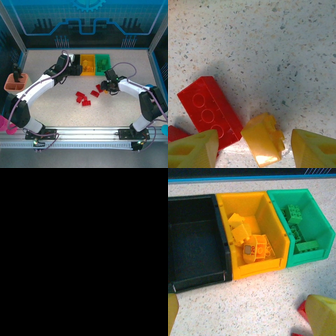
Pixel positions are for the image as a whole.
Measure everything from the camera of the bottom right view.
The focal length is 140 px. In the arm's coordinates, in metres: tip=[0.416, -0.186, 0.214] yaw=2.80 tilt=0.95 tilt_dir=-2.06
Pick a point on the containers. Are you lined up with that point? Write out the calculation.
Containers: pixel (257, 269)
Spot straight below the gripper: (220, 313)
Offset right in the picture: about 0.064 m
Offset up in the picture: about 0.082 m
Picture right, in the arm's axes = (cos(yaw), sin(yaw)) = (cos(2.80), sin(2.80)) = (-0.942, 0.335)
Picture up, in the arm's axes = (-sin(yaw), cos(yaw)) = (-0.335, -0.942)
Move = offset right * picture right + offset up * picture up = 0.064 * (-0.942, 0.335) + 0.082 * (-0.335, -0.942) = (-0.088, -0.056) m
Goal = tip + move = (0.416, -0.186) + (-0.088, -0.056) = (0.328, -0.242) m
Distance to move = sqrt((-0.088)^2 + (-0.056)^2) = 0.104 m
Lined up (within 0.02 m)? 0.104 >= 0.02, so no
